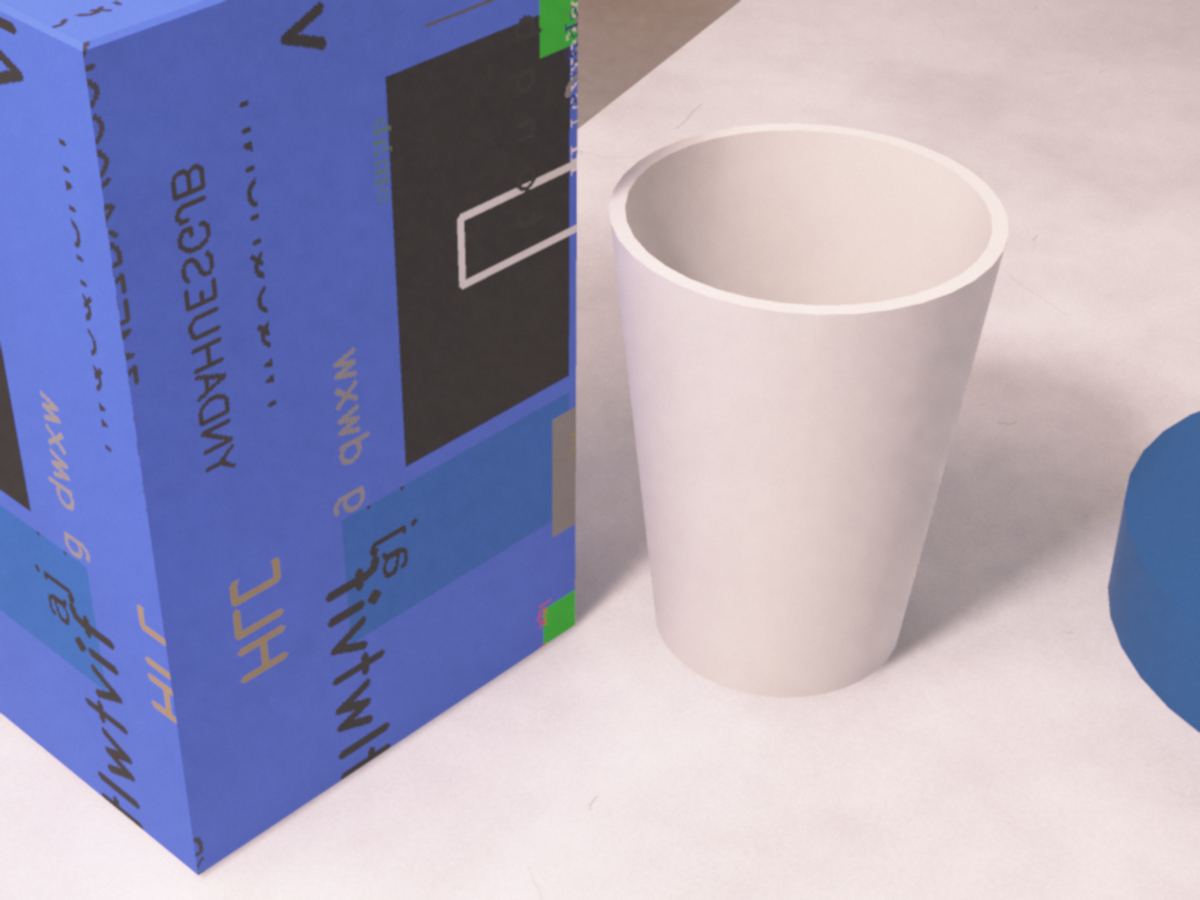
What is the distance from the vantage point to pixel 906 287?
0.43 m

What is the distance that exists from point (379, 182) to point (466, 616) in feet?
0.34

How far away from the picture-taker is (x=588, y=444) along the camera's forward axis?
50.6 cm

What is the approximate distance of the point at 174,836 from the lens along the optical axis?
38.8cm

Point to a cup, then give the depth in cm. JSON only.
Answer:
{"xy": [796, 397], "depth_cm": 37.9}

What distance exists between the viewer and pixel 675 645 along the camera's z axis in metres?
0.44

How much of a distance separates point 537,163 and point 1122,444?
7.74 inches

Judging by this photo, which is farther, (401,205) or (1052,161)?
(1052,161)

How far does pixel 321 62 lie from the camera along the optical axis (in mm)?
329

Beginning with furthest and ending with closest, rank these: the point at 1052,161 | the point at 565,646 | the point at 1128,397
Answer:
1. the point at 1052,161
2. the point at 1128,397
3. the point at 565,646

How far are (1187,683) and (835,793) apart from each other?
7.6 cm

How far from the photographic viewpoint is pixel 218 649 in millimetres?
367

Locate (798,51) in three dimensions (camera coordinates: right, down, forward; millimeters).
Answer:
(66, -132, 695)

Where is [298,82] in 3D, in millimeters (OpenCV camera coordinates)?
(-47, -57, 327)

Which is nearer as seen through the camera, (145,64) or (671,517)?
(145,64)

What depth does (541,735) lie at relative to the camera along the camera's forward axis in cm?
42.1

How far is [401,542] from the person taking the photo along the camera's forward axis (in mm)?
393

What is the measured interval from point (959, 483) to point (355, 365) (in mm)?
184
